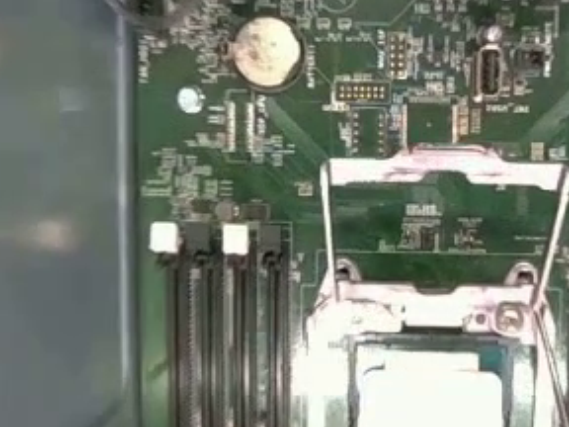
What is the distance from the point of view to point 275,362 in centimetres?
24.8

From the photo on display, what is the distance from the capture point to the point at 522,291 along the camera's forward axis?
9.23 inches

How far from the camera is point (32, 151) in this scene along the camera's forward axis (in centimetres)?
19.0

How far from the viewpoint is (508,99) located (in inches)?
9.14

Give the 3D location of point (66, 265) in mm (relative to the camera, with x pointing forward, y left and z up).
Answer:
(210, 55, -13)

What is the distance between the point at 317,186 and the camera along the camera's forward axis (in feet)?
0.799

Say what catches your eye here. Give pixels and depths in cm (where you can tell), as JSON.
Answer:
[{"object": "load plate", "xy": [445, 196], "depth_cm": 23.7}, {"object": "open socket", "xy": [427, 309], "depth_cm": 23.6}, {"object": "thin lever wire", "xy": [562, 406]}]

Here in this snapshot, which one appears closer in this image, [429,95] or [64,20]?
[64,20]

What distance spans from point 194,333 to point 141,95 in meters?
0.075

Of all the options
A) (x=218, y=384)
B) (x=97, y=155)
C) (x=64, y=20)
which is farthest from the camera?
(x=218, y=384)

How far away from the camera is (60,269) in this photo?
0.676 feet

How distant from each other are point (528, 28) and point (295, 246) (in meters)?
0.098

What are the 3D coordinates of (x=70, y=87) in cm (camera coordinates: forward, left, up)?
(20.9, 5.4, 3.2)

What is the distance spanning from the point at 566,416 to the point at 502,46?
117mm

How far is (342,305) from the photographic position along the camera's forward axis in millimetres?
242

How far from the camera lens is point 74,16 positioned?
210 mm

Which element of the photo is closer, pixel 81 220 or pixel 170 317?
pixel 81 220

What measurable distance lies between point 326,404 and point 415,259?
0.053 meters
